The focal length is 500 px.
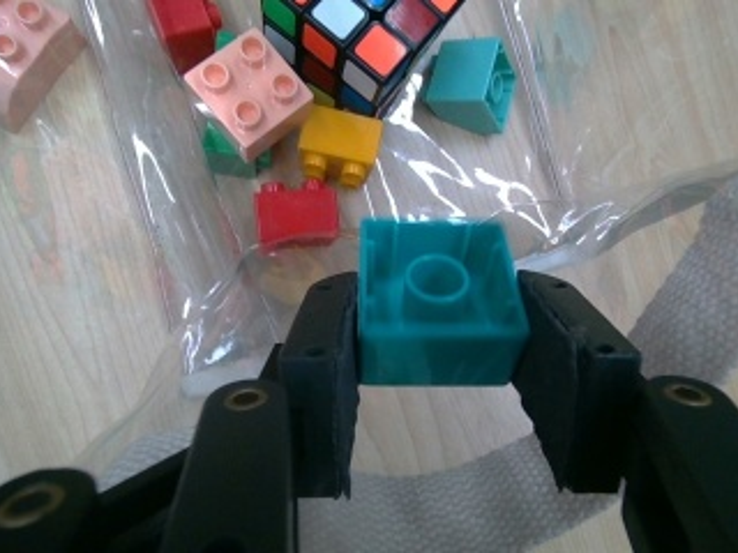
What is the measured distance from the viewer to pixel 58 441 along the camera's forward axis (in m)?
0.203

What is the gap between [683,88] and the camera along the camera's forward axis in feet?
0.899

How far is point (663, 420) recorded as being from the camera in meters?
0.059

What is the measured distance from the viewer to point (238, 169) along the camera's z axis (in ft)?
0.693

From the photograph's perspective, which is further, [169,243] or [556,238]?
[556,238]

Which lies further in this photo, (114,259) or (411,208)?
(411,208)

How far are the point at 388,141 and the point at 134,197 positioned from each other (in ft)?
0.371

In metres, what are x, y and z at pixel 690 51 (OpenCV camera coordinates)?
(0.185, -0.129, 0.277)

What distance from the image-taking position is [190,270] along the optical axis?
0.709 ft

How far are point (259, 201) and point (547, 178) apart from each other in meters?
0.148

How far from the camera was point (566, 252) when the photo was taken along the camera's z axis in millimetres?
250

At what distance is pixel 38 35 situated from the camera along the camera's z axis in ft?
0.631

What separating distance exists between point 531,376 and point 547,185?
0.630ft

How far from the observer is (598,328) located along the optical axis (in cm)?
7.4

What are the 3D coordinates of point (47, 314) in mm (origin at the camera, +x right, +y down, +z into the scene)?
(-127, 15, 205)

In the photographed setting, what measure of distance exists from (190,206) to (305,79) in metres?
0.072

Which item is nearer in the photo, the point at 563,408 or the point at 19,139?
the point at 563,408
